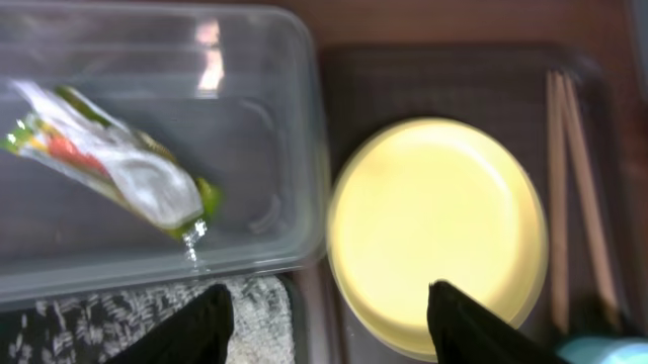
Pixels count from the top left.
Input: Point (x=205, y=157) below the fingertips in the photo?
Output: no
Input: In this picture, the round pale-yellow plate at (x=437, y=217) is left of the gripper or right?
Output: right
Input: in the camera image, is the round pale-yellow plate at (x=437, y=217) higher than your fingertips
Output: yes
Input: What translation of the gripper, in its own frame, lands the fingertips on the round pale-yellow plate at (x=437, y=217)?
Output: right 3.8 inches, then down 3.1 inches, then forward 6.6 inches
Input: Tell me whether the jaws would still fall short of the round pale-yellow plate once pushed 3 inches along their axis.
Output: yes
